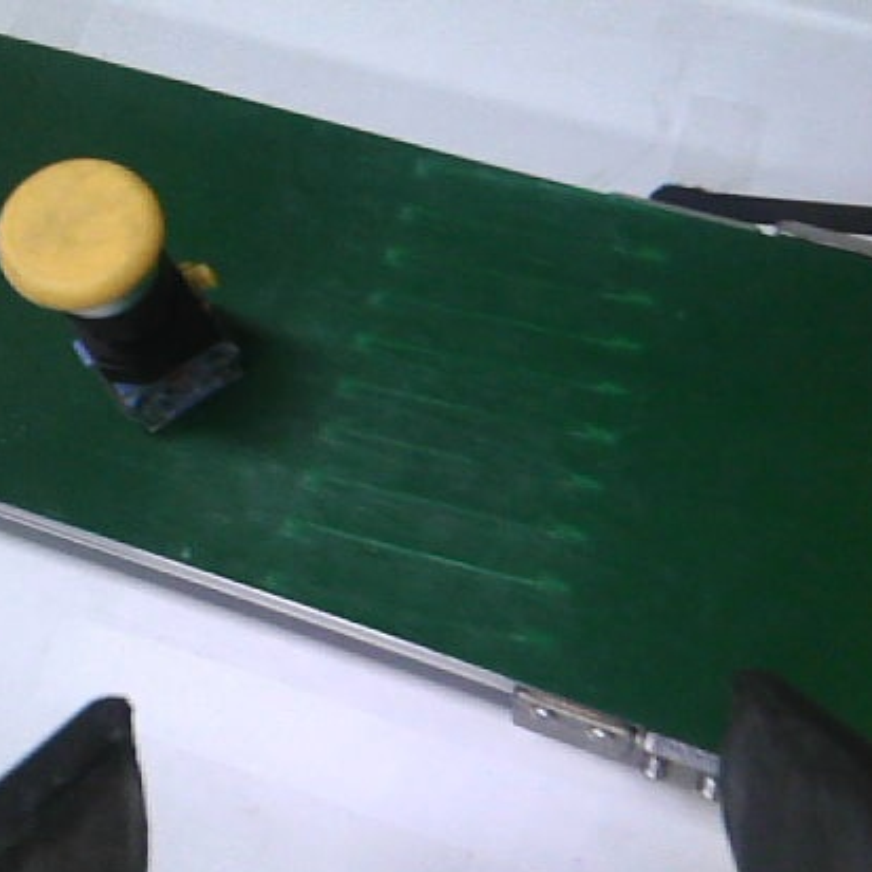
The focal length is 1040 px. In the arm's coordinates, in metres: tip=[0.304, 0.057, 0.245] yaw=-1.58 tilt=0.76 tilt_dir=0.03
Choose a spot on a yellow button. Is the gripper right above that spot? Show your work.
Yellow button: at (83, 222)
Spot straight below the gripper: (478, 865)
Offset right in the picture: about -0.081 m
Offset up in the picture: about 0.129 m
Picture right, in the arm's axes = (cos(yaw), sin(yaw)) = (cos(-1.58), sin(-1.58)) = (-0.009, -1.000)
Picture up, in the arm's axes = (-sin(yaw), cos(yaw)) = (1.000, -0.009)
Move = offset right * picture right + offset up * picture up = -0.081 * (-0.009, -1.000) + 0.129 * (1.000, -0.009) = (0.130, 0.080) m
New position = tip + move = (0.304, 0.057) + (0.130, 0.080) = (0.434, 0.137) m
Length of the move = sqrt(0.130^2 + 0.080^2) = 0.153 m
Lined up (within 0.02 m)? 0.153 >= 0.02, so no
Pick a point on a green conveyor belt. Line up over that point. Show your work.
Green conveyor belt: at (619, 452)
Spot straight below the gripper: (478, 865)
Offset right in the picture: about 0.044 m
Offset up in the picture: about 0.103 m
Picture right, in the arm's axes = (cos(yaw), sin(yaw)) = (cos(-1.58), sin(-1.58)) = (-0.009, -1.000)
Picture up, in the arm's axes = (-sin(yaw), cos(yaw)) = (1.000, -0.009)
Move = offset right * picture right + offset up * picture up = 0.044 * (-0.009, -1.000) + 0.103 * (1.000, -0.009) = (0.103, -0.045) m
New position = tip + move = (0.304, 0.057) + (0.103, -0.045) = (0.407, 0.012) m
Length of the move = sqrt(0.103^2 + (-0.045)^2) = 0.112 m
Lined up before the move (within 0.02 m)? 0.112 >= 0.02, so no
